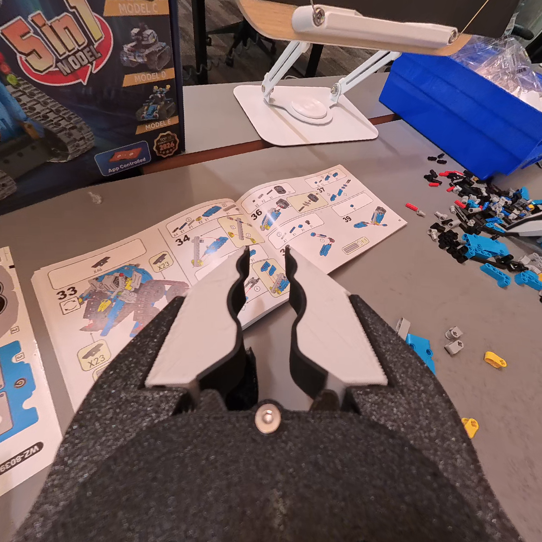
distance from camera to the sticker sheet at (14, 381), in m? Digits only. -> 0.146
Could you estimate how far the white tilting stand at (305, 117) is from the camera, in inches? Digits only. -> 14.5
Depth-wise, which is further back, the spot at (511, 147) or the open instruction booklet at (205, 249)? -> spot at (511, 147)
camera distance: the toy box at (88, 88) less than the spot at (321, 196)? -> yep
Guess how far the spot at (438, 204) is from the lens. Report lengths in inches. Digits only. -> 13.1
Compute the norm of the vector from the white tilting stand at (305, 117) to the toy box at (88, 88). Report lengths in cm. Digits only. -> 29.6
